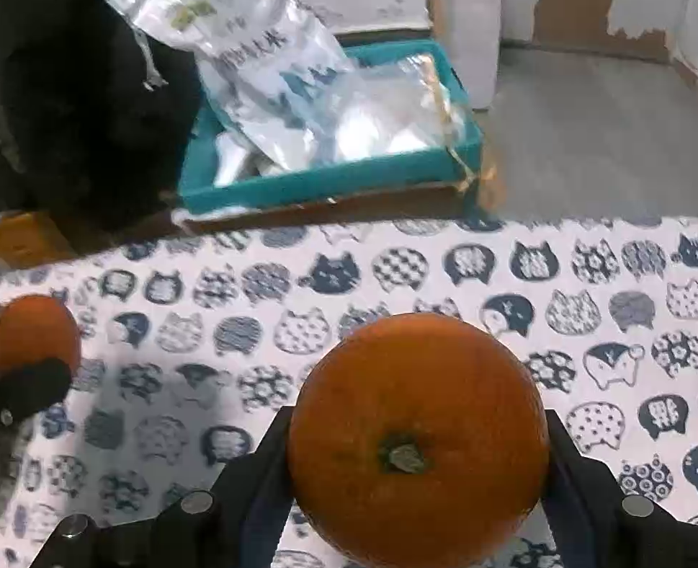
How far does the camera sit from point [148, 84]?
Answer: about 46.7 centimetres
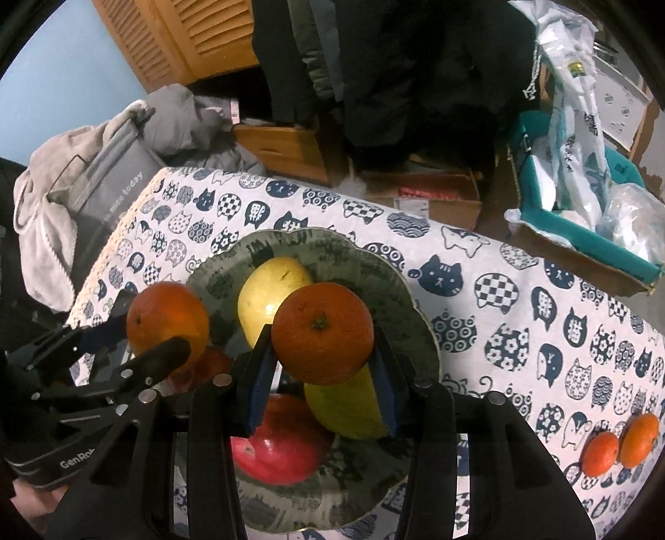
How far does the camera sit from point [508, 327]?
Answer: about 15.4 centimetres
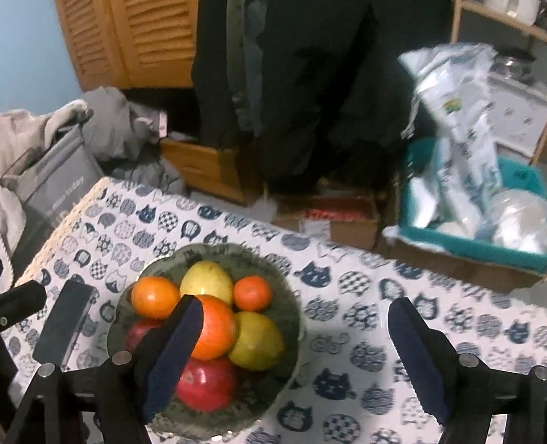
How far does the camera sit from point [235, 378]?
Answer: about 26.7 centimetres
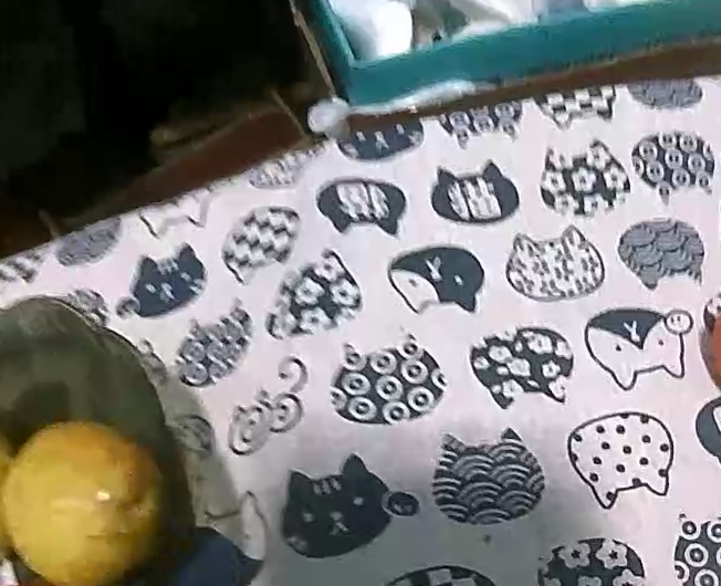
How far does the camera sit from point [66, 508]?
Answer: about 20.4 centimetres
